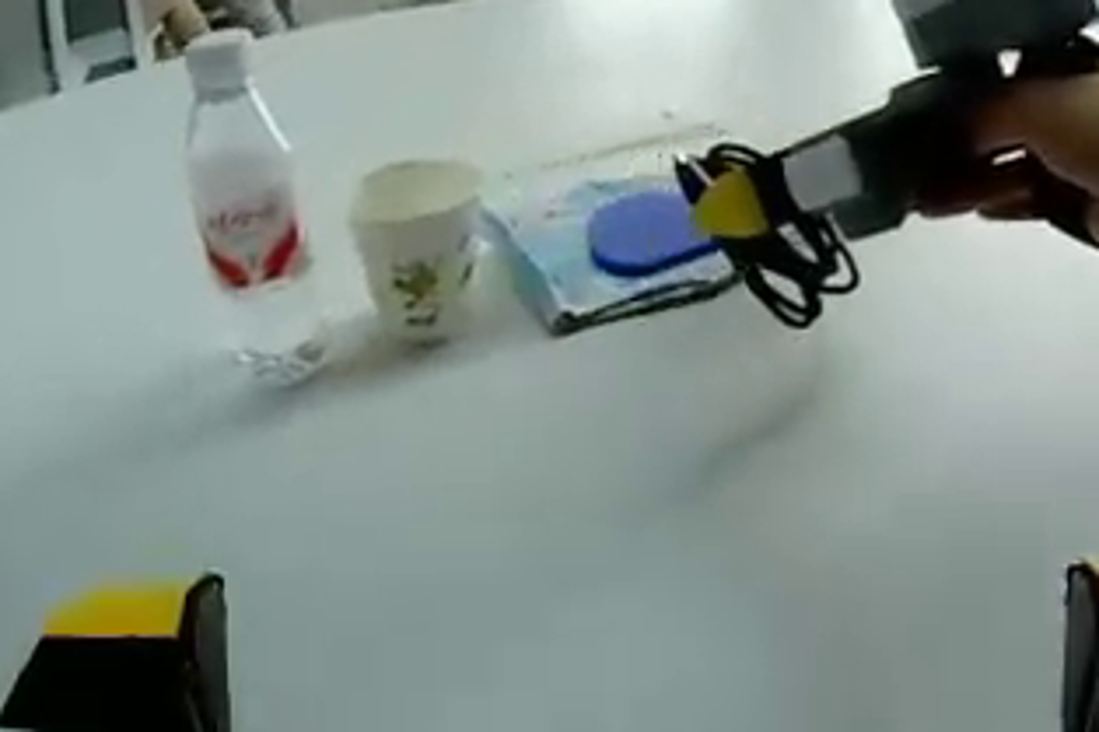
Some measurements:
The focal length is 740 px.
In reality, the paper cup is 0.058 m wide.
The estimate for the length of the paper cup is 0.096 m.
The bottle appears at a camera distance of 0.288 m.
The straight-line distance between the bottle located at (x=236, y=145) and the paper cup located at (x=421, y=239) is 0.100 m.
